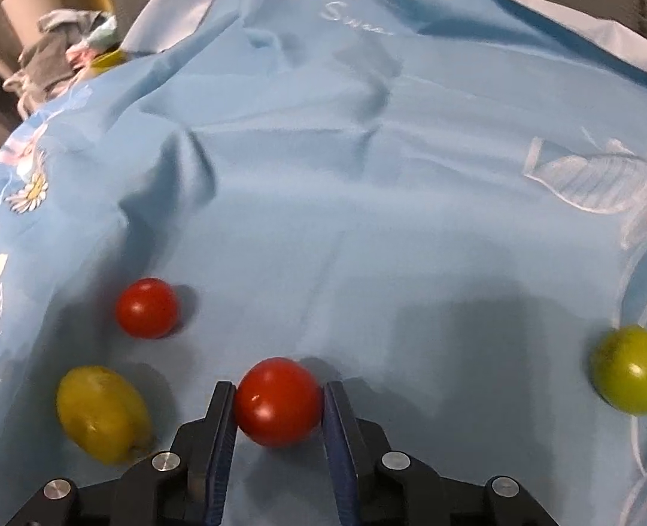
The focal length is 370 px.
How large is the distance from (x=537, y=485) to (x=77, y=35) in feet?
2.579

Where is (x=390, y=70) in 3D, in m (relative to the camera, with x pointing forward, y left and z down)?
(0.263, -0.057, -0.153)

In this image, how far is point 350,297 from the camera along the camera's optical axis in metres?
0.155

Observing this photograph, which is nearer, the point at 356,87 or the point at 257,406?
the point at 257,406

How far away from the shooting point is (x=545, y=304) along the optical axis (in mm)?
140

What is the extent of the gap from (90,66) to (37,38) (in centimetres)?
13.3

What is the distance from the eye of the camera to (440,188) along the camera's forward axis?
6.90 inches

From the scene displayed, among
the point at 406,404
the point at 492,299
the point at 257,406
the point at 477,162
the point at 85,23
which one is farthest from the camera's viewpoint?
the point at 85,23

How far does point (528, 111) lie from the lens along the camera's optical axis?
0.226m

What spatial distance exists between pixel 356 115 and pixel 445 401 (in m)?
0.145

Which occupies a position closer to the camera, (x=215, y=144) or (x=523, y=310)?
(x=523, y=310)

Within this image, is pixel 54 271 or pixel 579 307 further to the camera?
pixel 54 271

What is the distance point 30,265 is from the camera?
18.7 centimetres

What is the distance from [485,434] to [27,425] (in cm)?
17.8

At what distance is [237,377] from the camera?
13.8 cm

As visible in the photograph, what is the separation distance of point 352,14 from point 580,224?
0.353 metres

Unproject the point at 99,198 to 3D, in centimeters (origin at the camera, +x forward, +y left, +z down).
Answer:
(17.2, 12.0, -3.8)

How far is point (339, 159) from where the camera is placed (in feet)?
0.611

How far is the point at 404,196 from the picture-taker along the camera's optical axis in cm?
18.0

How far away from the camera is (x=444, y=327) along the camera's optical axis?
14.2 centimetres

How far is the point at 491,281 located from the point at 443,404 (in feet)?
0.194

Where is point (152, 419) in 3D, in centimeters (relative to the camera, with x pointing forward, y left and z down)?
(12.7, 6.8, 6.3)

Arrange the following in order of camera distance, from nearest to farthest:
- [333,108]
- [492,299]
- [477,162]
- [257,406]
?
[257,406] < [492,299] < [477,162] < [333,108]
